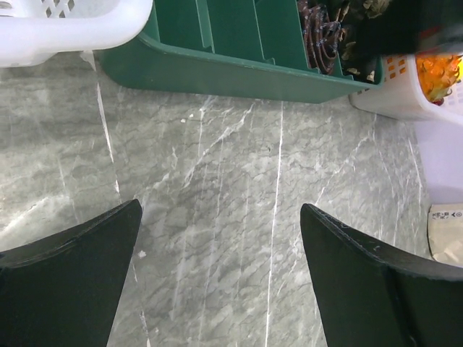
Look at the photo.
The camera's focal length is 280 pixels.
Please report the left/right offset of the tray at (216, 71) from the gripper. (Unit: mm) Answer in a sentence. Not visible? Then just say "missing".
Relative to the jaws, the side-to-side position of the tray at (216, 71) is 6 mm to the left.
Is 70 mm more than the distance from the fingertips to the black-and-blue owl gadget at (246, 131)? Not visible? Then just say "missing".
missing
